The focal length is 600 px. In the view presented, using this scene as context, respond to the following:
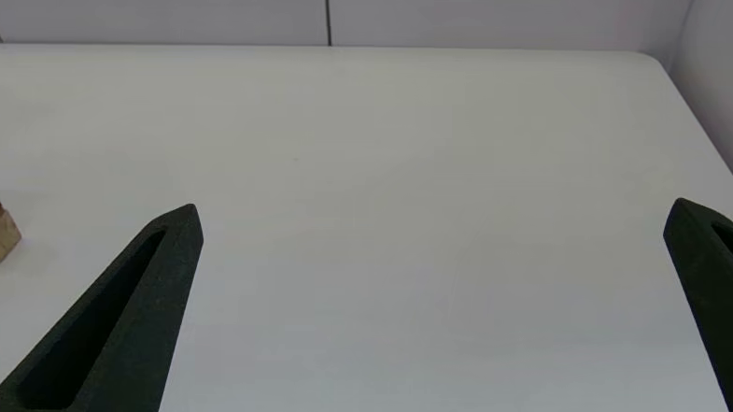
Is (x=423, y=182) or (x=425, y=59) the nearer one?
(x=423, y=182)

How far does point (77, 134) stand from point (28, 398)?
0.559m

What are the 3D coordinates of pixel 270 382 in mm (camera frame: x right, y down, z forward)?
(-57, 105, 351)

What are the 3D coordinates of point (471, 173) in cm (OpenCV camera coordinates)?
(9.0, -2.7, 52.0)

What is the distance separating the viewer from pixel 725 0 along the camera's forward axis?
1.888 feet

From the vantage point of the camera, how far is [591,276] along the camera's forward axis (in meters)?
0.418

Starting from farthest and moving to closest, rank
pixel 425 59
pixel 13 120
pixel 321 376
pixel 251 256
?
pixel 425 59
pixel 13 120
pixel 251 256
pixel 321 376

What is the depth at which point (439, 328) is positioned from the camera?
0.382 m

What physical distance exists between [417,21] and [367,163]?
224mm

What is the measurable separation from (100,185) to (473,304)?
32.7cm

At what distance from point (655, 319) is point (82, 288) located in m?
0.386

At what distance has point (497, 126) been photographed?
1.901 ft

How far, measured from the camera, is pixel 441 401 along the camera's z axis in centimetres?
33.8

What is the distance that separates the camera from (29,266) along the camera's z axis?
1.423ft

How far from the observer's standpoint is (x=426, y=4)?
0.661 m

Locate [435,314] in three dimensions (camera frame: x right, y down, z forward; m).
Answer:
(0.046, 0.071, 0.392)

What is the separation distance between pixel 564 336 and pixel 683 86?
0.416 meters

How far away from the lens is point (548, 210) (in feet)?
1.564

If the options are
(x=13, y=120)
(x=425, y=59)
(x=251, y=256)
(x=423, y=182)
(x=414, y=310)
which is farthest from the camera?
(x=425, y=59)

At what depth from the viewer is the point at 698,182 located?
50.4 centimetres

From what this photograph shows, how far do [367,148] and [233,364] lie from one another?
25.5cm

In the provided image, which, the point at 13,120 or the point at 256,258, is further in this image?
the point at 13,120

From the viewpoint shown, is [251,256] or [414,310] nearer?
[414,310]
